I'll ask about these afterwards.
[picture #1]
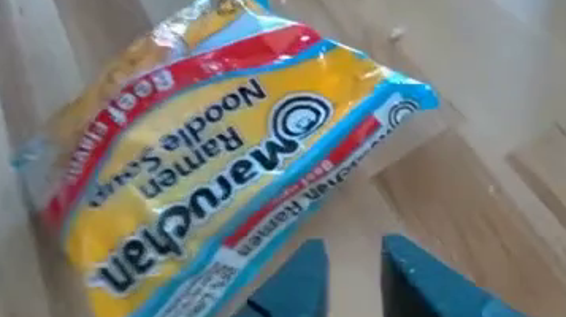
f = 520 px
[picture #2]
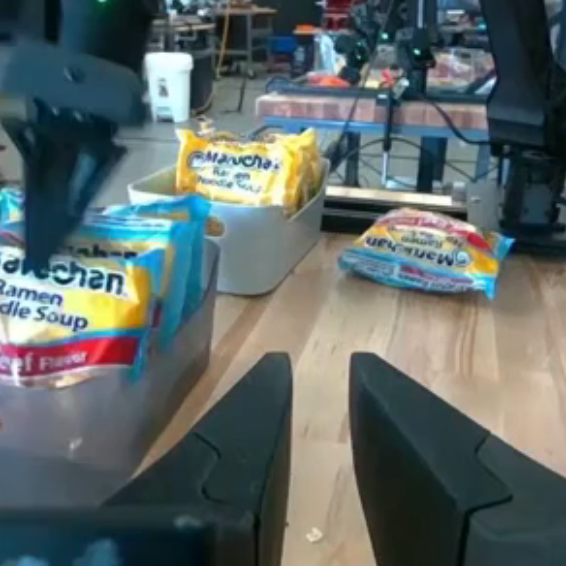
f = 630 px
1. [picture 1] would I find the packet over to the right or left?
left
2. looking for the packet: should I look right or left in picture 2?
right
